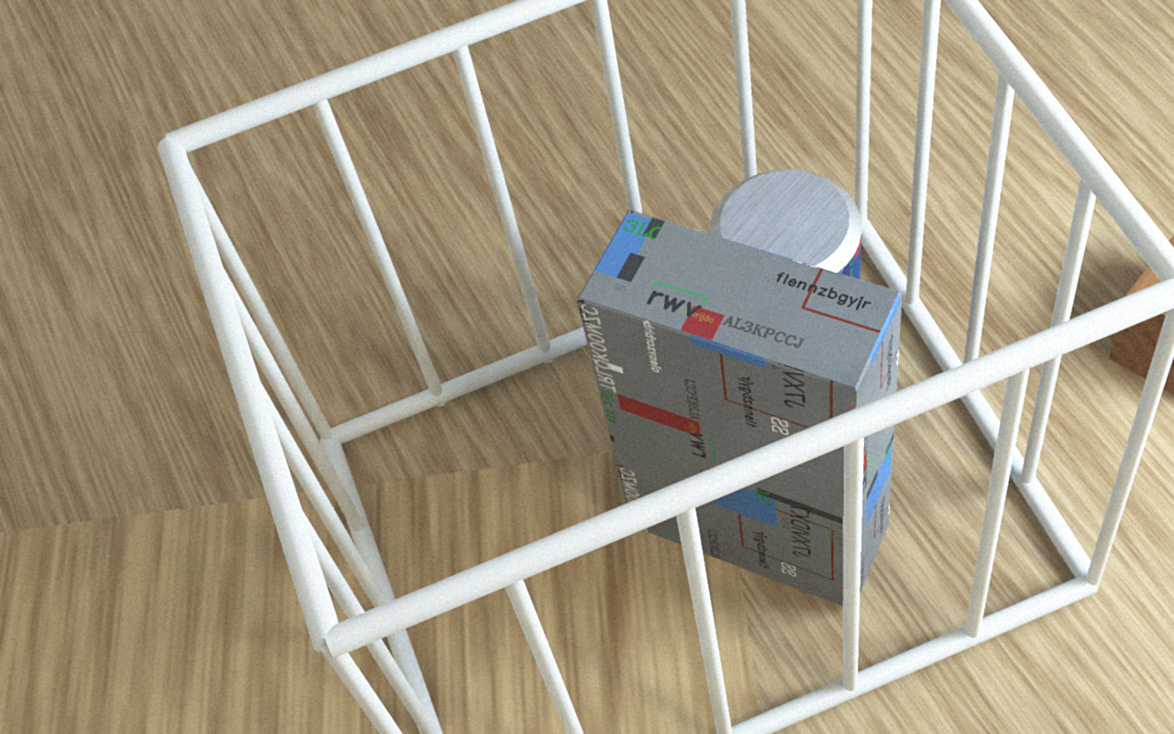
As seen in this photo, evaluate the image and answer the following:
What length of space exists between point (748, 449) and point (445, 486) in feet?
0.566

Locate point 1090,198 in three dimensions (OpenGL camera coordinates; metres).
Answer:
(0.151, 0.050, -0.470)

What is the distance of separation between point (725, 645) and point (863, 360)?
0.566ft

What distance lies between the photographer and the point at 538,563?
414mm

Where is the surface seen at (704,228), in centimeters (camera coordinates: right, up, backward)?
(5.4, 6.3, -72.0)

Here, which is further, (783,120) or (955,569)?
(783,120)

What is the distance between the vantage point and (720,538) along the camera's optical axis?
61.1cm

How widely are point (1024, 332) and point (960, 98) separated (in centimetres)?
13.5

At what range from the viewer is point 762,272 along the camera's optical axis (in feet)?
1.648

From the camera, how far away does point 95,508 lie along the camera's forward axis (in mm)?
682

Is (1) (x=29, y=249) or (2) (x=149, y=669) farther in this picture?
(1) (x=29, y=249)

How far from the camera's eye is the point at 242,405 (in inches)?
17.85

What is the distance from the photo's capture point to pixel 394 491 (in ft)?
2.186

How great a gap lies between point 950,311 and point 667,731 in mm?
222

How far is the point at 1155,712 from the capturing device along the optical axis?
57.3cm

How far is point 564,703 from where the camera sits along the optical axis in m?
0.493

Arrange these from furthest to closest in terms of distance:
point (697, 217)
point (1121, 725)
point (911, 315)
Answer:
point (697, 217) → point (911, 315) → point (1121, 725)
